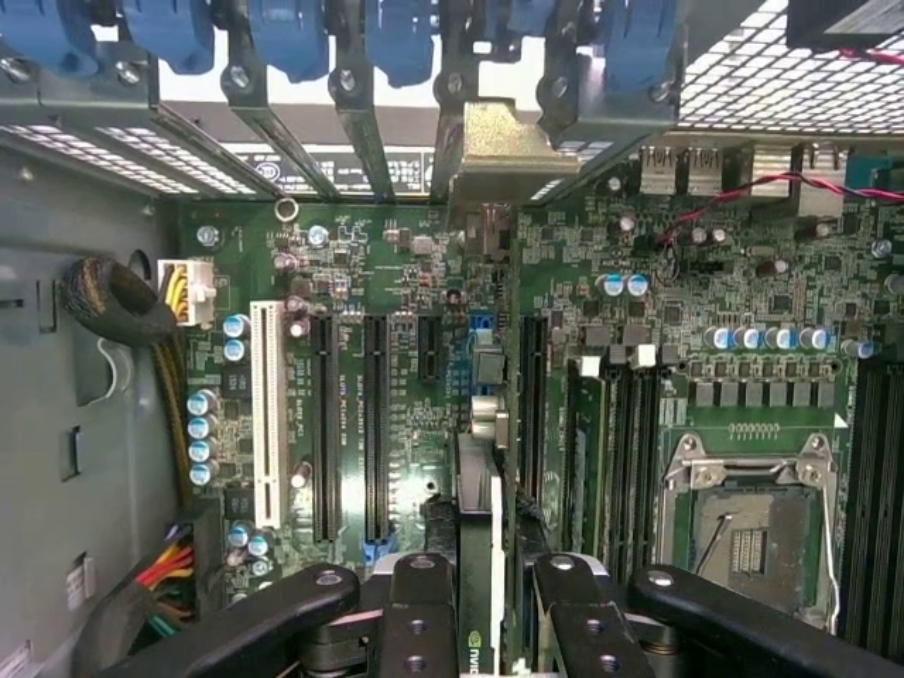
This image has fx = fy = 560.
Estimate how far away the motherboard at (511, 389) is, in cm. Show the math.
True size ≈ 27.3 cm
Edges: (189, 373), (853, 406)
Size in pixels = √((853 − 189)² + (406 − 373)²) = 665 px
Depth = focal length × true size / size in pixels = 560 × 27.3 / 665 = 23.0 cm
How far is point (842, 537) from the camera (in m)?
0.238
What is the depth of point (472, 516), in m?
0.136
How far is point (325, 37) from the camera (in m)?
0.097
